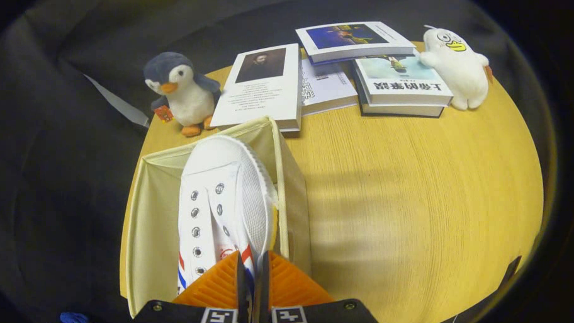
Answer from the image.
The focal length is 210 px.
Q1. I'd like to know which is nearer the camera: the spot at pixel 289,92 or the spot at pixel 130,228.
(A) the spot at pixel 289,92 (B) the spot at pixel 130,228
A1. B

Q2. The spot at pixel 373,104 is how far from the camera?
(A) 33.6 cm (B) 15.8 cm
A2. A

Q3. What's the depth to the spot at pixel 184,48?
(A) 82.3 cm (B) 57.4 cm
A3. B

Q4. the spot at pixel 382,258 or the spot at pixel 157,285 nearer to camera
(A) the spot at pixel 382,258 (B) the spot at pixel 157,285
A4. B

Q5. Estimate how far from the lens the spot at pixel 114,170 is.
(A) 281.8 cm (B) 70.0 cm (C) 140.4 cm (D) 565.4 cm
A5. B

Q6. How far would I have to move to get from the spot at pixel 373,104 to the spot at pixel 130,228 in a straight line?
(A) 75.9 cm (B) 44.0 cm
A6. B

